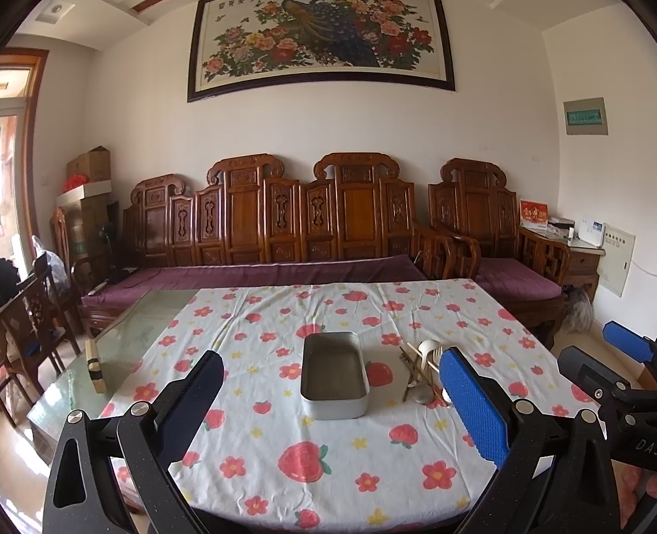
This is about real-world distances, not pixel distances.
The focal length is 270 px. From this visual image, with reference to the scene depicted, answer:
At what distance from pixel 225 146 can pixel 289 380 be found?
1563 mm

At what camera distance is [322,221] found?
159.6 cm

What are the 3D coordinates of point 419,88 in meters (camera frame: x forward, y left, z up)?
(1.394, -0.591, 1.177)

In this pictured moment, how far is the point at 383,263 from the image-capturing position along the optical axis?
1.498 m

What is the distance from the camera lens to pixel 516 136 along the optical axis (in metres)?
1.434

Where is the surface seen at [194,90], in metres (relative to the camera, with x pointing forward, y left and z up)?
(1.386, 0.931, 1.230)

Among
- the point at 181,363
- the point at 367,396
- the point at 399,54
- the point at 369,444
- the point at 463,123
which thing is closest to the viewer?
the point at 369,444

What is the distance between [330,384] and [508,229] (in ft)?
5.598

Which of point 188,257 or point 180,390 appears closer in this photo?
point 180,390

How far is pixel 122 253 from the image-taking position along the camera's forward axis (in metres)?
1.605

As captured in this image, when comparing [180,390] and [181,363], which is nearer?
[180,390]

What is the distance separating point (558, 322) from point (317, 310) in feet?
4.629

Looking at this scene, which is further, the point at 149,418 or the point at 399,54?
the point at 399,54

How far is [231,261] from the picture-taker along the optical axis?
5.350ft

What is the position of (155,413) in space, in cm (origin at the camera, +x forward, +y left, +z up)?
(6.2, 5.5, -4.6)

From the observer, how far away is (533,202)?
4.932 feet

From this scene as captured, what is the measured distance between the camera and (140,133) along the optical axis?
1473mm

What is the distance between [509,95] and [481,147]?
1.837 ft

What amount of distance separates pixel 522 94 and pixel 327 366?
7.492 ft

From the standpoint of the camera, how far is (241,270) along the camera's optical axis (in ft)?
4.899

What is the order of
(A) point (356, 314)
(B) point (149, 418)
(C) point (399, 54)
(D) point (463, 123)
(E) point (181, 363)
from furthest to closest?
(D) point (463, 123)
(C) point (399, 54)
(A) point (356, 314)
(E) point (181, 363)
(B) point (149, 418)

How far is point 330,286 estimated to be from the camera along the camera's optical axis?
0.978 m

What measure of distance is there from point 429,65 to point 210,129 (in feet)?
4.991
